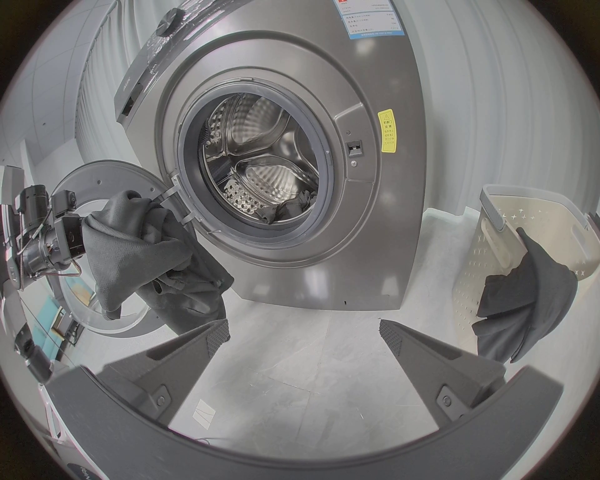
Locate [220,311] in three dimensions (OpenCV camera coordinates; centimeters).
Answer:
(-14.3, 12.9, 25.9)

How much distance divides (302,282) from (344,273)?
0.12m

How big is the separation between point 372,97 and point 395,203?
15.0cm

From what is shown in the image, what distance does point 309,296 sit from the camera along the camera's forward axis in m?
0.47

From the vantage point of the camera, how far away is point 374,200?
0.763 ft

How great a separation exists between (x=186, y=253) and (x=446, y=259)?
0.75 m

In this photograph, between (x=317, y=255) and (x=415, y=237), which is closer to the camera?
(x=415, y=237)

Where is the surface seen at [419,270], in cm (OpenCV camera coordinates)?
(42.0, 10.8, 49.1)

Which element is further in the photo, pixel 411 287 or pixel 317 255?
pixel 411 287

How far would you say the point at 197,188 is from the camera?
0.33m

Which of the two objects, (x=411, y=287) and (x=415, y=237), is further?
(x=411, y=287)

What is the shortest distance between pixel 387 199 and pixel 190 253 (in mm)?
291

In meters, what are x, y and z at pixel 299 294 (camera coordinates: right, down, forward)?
(-0.001, 0.164, 0.471)

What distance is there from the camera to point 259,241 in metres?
0.37

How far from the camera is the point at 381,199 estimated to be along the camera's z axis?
0.746 feet

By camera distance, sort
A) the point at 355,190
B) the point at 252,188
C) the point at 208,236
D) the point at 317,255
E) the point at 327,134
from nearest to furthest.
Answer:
the point at 327,134, the point at 355,190, the point at 317,255, the point at 208,236, the point at 252,188

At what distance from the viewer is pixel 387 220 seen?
0.805 ft

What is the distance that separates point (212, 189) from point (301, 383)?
55.3 cm

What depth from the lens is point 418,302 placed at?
0.41m

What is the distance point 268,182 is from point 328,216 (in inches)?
15.90

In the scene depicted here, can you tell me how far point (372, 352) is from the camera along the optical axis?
0.35m

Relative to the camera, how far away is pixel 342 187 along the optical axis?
0.24m

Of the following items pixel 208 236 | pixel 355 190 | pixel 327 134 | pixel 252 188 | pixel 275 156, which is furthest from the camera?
pixel 252 188
